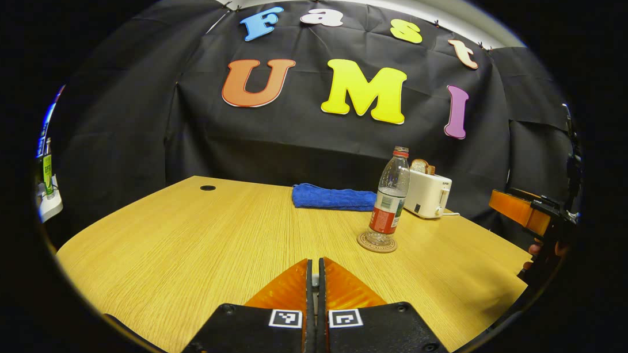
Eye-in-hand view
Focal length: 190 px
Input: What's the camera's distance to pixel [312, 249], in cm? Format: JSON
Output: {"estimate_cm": 30.0}
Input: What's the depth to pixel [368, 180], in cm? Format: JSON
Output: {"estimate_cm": 69.8}
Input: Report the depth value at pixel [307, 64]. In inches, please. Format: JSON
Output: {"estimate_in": 24.9}
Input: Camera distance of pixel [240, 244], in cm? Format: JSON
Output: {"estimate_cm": 27.8}
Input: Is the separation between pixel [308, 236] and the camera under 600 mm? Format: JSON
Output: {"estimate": true}
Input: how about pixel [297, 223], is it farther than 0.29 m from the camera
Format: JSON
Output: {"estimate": true}
